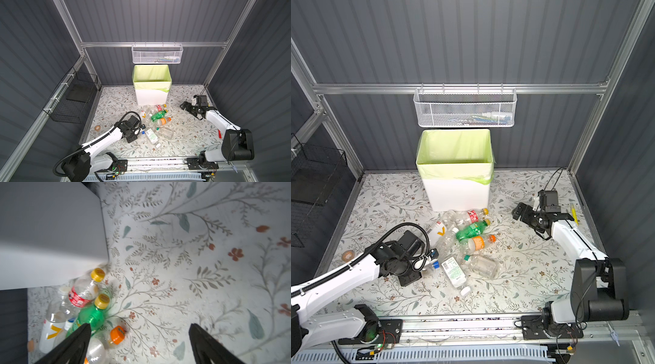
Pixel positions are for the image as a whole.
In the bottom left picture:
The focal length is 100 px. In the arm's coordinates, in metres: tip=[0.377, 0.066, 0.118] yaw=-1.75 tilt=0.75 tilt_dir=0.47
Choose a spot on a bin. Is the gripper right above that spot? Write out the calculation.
Bin: at (47, 229)
Spot straight below the gripper: (168, 305)
Gap right in the image ≈ -0.153 m
Gap up in the image ≈ 0.119 m
Image right, in the arm's axes = (cos(yaw), sin(yaw)) = (cos(-1.75), sin(-1.75)) = (-0.178, -0.984)
Image up, in the arm's axes = (-sin(yaw), cos(yaw)) = (0.984, -0.178)
Move = gap right × image right + gap up × image up = -0.153 × (-0.178, -0.984) + 0.119 × (0.984, -0.178) = (0.144, 0.129) m
Target = tip + move = (0.377, 0.066) + (0.144, 0.129) = (0.521, 0.195) m
Distance to move = √(0.144² + 0.129²) = 0.193 m
Lined up (within 0.02 m)? 0.193 ≥ 0.02, so no
